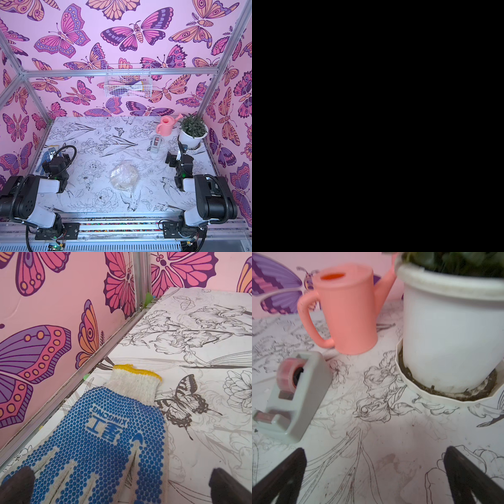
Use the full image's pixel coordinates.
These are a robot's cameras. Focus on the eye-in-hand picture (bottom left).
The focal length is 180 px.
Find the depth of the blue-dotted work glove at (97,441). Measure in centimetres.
roughly 19.5 cm
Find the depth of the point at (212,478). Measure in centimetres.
roughly 9.5 cm
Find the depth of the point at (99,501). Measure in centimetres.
roughly 15.7 cm
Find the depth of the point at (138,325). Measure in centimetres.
roughly 35.6 cm
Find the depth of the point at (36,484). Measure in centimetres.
roughly 17.5 cm
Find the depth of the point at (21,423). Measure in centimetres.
roughly 28.4 cm
